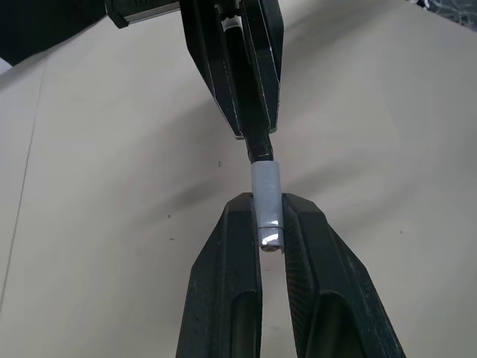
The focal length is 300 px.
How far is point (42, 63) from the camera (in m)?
0.508
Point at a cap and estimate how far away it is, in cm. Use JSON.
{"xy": [266, 201], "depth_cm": 9.2}
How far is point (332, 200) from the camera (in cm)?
17.0
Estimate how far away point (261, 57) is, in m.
0.103
